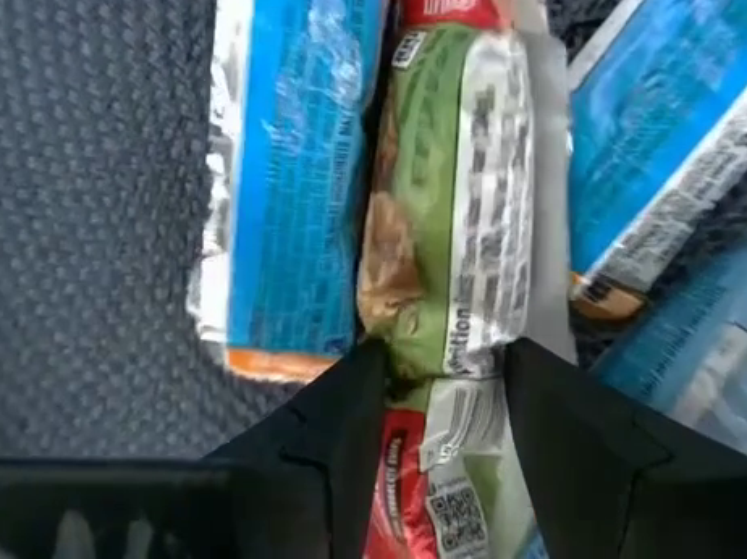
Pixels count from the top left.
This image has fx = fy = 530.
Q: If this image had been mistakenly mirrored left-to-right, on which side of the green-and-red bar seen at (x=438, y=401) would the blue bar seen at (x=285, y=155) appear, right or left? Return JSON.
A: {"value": "right"}
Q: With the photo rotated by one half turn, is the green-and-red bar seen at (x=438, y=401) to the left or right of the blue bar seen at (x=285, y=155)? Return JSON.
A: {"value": "left"}
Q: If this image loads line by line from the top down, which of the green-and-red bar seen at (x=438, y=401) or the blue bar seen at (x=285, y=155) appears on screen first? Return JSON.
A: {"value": "the blue bar"}
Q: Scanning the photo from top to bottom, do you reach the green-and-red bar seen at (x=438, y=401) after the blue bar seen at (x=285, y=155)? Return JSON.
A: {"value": "yes"}
